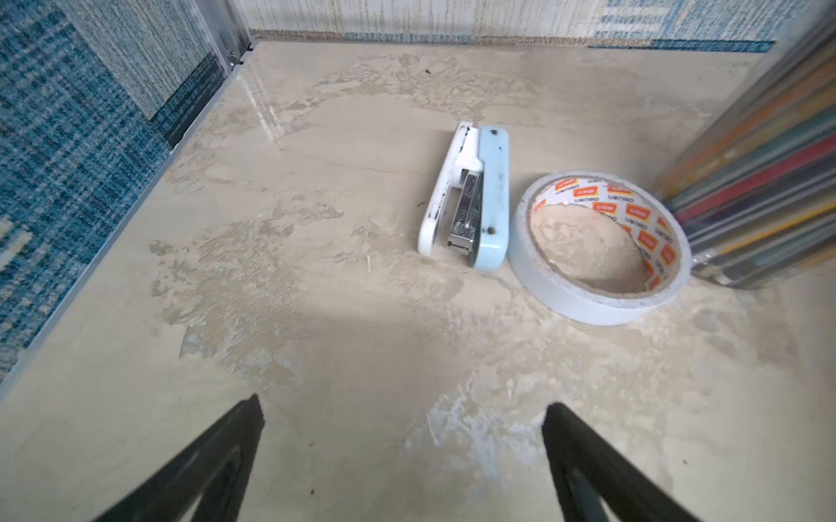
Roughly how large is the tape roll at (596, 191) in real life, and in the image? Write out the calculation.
True span ~ 9.2 cm
Opposite edges: (565, 316), (632, 183)
Span in the image = sqrt((632 - 565)**2 + (316 - 183)**2) = 149 px
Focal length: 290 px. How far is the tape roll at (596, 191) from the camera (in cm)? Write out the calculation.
Depth = focal length * true span / span in the image = 290 * 9.2 / 149 = 17.9 cm
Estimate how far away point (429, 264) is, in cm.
18.5
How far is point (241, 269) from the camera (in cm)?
19.2
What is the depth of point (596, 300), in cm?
14.6
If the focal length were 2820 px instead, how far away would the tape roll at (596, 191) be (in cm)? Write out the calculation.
Depth = focal length * true span / span in the image = 2820 * 9.2 / 149 = 174.1 cm
